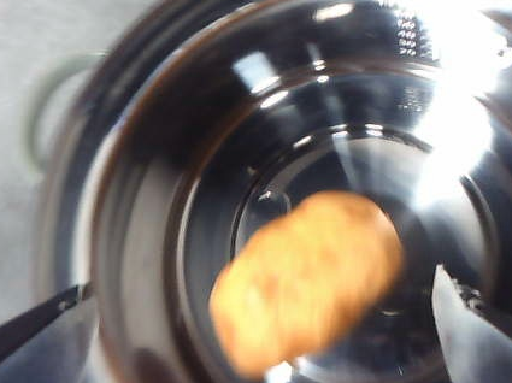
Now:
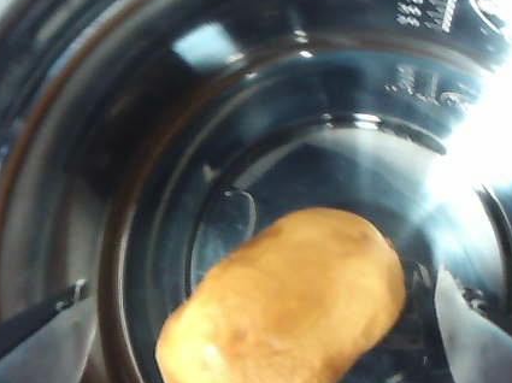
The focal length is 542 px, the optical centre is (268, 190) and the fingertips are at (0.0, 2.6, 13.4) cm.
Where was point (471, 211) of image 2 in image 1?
[456, 197]
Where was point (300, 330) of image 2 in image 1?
[318, 278]
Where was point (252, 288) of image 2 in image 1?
[283, 247]
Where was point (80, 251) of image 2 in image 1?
[150, 225]
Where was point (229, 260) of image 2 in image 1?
[262, 229]
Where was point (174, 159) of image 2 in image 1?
[224, 158]
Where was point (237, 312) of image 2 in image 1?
[271, 264]
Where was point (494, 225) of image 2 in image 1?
[475, 207]
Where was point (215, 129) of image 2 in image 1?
[257, 134]
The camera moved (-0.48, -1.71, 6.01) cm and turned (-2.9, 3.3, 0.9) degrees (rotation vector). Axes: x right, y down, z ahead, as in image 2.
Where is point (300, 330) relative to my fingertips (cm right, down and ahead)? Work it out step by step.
Match in image 1: (318, 278)
Lens distortion: small
With the camera's turn undone = (318, 278) rotated by (2.9, -3.3, -0.9) degrees = (288, 249)
Parallax in y = 249 − 330 = -81 px
Pixels from centre = 249 − 190 = 59 px
Depth = (focal length × move down − pixels from centre × move ahead) ÷ parallax = (542 × (-1.71) − 59 × 6.01) ÷ (-81) = (-926.82 − 354.59) ÷ (-81) = -1281.41 ÷ (-81) = 15.8 cm
Right of the camera = (x − centre x) × depth ÷ focal length = (300 − 268) × 15.8 ÷ 542 = 0.9 cm
Down from the camera = (y − centre y) × depth ÷ focal length = (330 − 190) × 15.8 ÷ 542 = 4.1 cm
From the fingertips = (right, down, depth) − fingertips = (0.9, 4.1, 15.8) − (0.0, 2.6, 13.4) = (0.9, 1.5, 2.4) cm
Is that point where the fingertips would close? no
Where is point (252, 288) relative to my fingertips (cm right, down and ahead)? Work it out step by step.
Match in image 1: (283, 247)
Lens distortion: small
With the camera's turn undone = (283, 247) rotated by (2.9, -3.3, -0.9) degrees = (252, 219)
Parallax in y = 219 − 288 = -69 px
Pixels from centre = 219 − 190 = 29 px
Depth = (focal length × move down − pixels from centre × move ahead) ÷ parallax = (542 × (-1.71) − 29 × 6.01) ÷ (-69) = (-926.82 − 174.29) ÷ (-69) = -1101.11 ÷ (-69) = 16.0 cm
Right of the camera = (x − centre x) × depth ÷ focal length = (252 − 268) × 16.0 ÷ 542 = -0.5 cm
Down from the camera = (y − centre y) × depth ÷ focal length = (288 − 190) × 16.0 ÷ 542 = 2.9 cm
From the fingertips = (right, down, depth) − fingertips = (-0.5, 2.9, 16.0) − (0.0, 2.6, 13.4) = (-0.5, 0.3, 2.6) cm
Is that point where the fingertips would close? no
